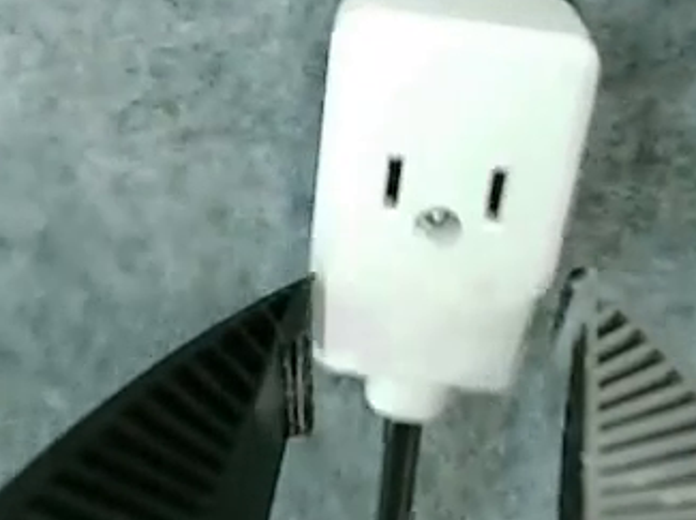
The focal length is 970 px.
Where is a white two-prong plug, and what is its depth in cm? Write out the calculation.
Location: (459, 93)
Edges: (318, 189), (567, 218)
Size in pixels = sqrt((567 - 318)^2 + (218 - 189)^2) = 251 px
Actual size ≈ 2.9 cm
Depth = focal length * actual size / size in pixels = 970 * 2.9 / 251 = 11.2 cm
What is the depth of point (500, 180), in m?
0.111
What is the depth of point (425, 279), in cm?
11.6
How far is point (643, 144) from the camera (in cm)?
12.8
